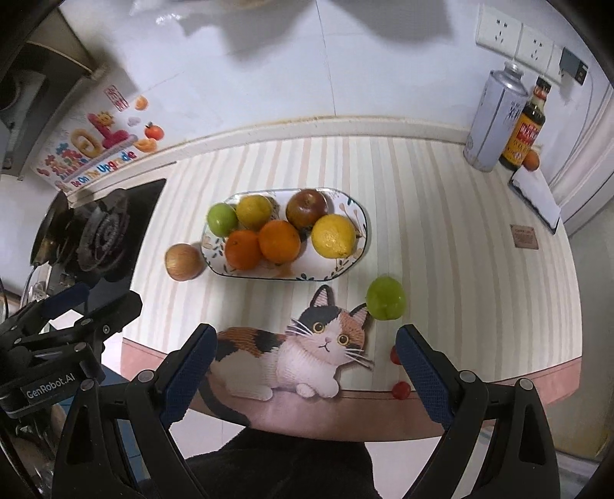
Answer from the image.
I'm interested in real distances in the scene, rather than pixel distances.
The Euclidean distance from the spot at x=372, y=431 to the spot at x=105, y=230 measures 77.3 cm.
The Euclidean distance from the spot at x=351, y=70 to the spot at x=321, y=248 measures 32.7 cm.
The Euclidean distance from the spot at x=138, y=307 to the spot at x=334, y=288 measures 26.9 cm.
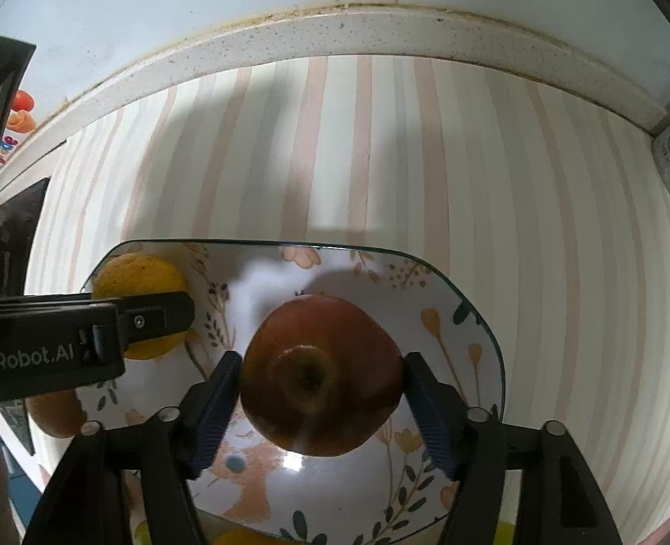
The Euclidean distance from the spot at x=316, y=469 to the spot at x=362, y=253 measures 11.7 cm.
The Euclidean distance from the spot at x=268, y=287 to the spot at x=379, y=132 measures 11.7 cm.
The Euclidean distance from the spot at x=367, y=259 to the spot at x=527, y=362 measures 11.1 cm.
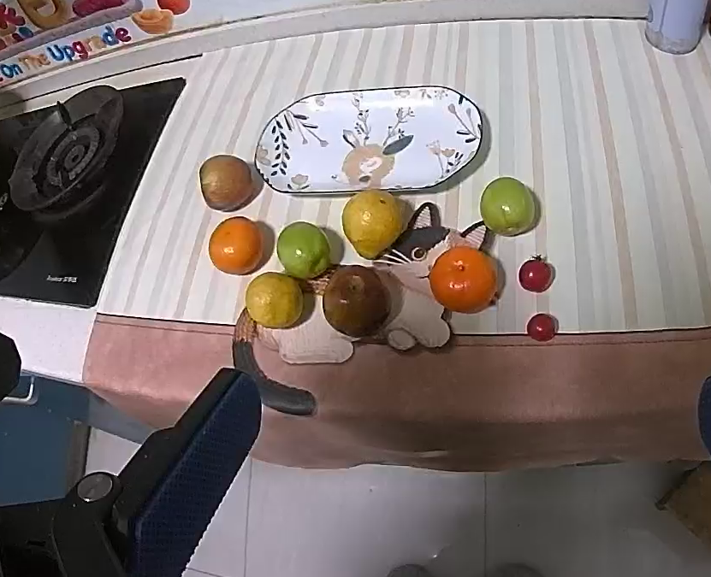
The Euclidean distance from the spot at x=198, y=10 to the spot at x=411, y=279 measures 58.6 cm.
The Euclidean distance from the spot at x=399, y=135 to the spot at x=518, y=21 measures 27.0 cm.
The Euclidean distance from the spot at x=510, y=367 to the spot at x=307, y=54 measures 55.2 cm.
